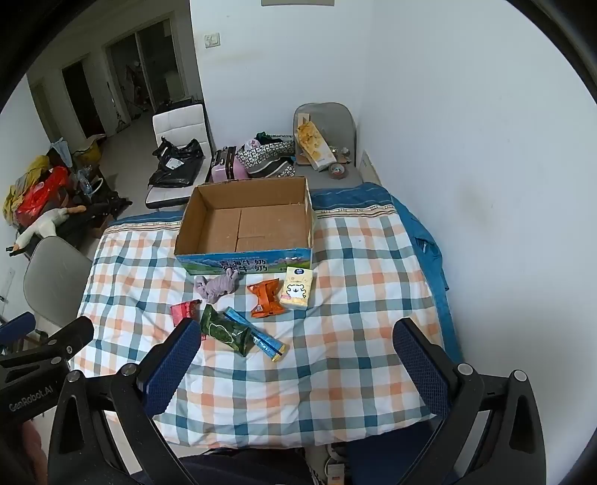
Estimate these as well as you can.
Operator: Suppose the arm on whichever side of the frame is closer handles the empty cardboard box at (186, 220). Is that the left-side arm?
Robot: yes
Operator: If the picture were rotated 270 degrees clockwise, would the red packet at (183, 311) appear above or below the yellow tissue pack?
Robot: below
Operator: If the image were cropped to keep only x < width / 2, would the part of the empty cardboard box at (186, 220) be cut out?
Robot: no
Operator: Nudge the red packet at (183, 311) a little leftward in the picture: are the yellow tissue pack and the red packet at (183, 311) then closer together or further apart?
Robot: further apart
